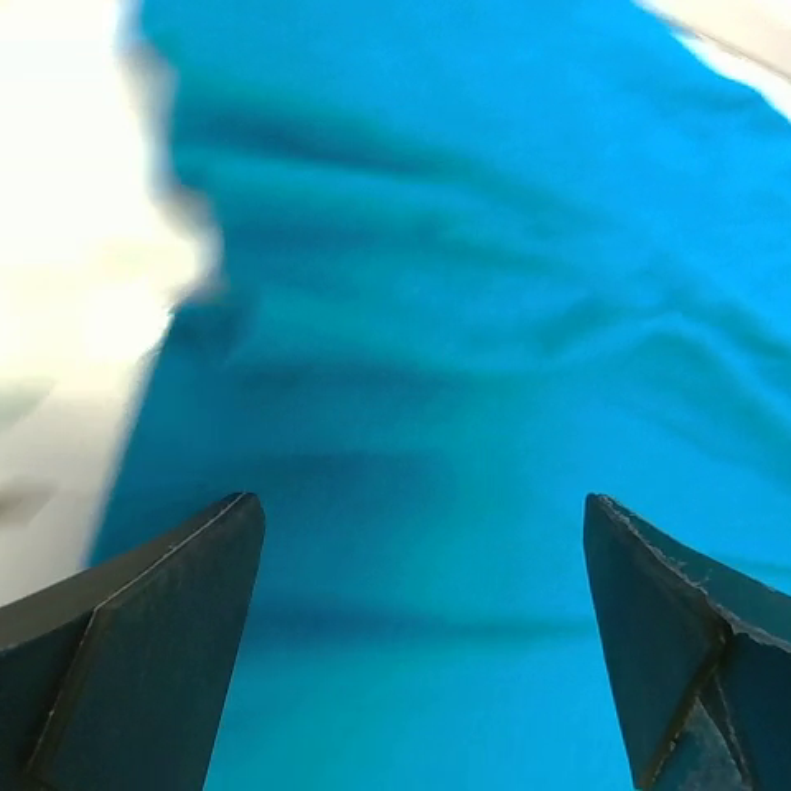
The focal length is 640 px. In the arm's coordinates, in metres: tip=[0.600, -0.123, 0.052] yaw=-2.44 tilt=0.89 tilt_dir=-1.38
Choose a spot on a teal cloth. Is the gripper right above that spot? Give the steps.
Teal cloth: at (541, 267)
Where the gripper would land: (365, 481)
Offset right in the image ~ 0.059 m
Offset up in the image ~ 0.060 m
Image right, in the arm's axes = (cos(yaw), sin(yaw)) = (cos(-2.44), sin(-2.44)) = (-0.764, -0.645)
Image up, in the arm's axes = (-sin(yaw), cos(yaw)) = (0.645, -0.764)
Move = offset right * image right + offset up * image up = 0.059 * (-0.764, -0.645) + 0.060 * (0.645, -0.764) = (-0.006, -0.084) m
Target = tip + move = (0.600, -0.123) + (-0.006, -0.084) = (0.594, -0.207) m
Distance to move = sqrt((-0.006)**2 + (-0.084)**2) = 0.084 m
Lined up (within 0.02 m)? 0.084 >= 0.02, so no
